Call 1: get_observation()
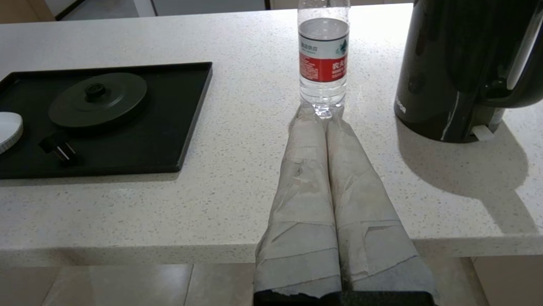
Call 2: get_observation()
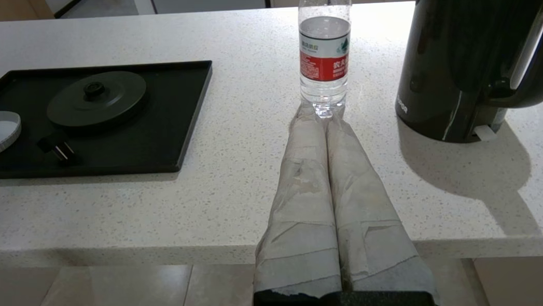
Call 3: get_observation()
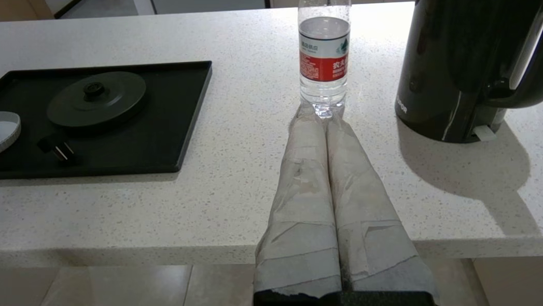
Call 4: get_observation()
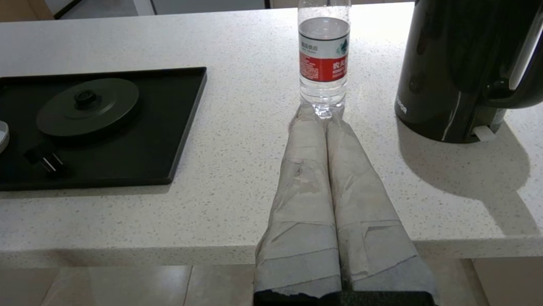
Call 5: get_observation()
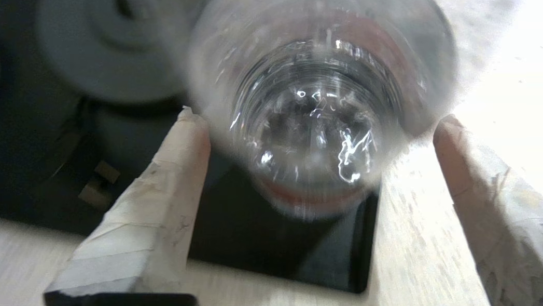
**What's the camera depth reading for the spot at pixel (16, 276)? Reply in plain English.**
The distance between the camera and the spot at pixel (16, 276) comes out to 19.6 centimeters.

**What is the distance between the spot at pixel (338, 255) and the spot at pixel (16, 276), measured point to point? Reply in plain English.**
In the real scene, the spot at pixel (338, 255) and the spot at pixel (16, 276) are separated by 18.0 centimeters, point to point.

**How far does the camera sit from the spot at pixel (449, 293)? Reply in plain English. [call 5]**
The spot at pixel (449, 293) sits 16.8 centimeters from the camera.

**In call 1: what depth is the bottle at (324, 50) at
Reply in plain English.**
The bottle at (324, 50) is at a depth of 38.4 centimeters.

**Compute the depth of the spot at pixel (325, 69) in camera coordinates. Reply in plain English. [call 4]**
Relative to the camera, the spot at pixel (325, 69) sits at a depth of 39.7 centimeters.

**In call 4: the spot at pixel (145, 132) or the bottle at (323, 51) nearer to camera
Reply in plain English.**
Between the spot at pixel (145, 132) and the bottle at (323, 51), the one closer to the camera is the bottle at (323, 51).

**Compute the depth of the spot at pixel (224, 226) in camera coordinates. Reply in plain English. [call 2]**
By my estimate, the spot at pixel (224, 226) is 34.8 centimeters from the camera.

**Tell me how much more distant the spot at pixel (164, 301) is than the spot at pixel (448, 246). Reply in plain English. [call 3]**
The camera's distance to the spot at pixel (164, 301) is greater than its distance to the spot at pixel (448, 246) by 87.3 centimeters.

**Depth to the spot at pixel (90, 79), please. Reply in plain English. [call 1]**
The distance between the lens and the spot at pixel (90, 79) is 53.7 centimeters.

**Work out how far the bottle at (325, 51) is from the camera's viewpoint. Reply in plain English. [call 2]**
Looking through the camera, the bottle at (325, 51) is about 38.1 centimeters away.

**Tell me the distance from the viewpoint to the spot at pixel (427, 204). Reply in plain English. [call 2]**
The spot at pixel (427, 204) appears at a camera distance of 33.7 centimeters.

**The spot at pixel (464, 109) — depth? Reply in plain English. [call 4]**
From where the picture was taken, the spot at pixel (464, 109) is about 35.3 centimeters away.

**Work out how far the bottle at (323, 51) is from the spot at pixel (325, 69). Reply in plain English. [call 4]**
As the crow flies, the bottle at (323, 51) to the spot at pixel (325, 69) is 2.4 centimeters.

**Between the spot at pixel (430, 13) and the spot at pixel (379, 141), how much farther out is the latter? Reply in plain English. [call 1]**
Along the optical axis, the spot at pixel (379, 141) is offset behind the spot at pixel (430, 13) by 8.4 centimeters.

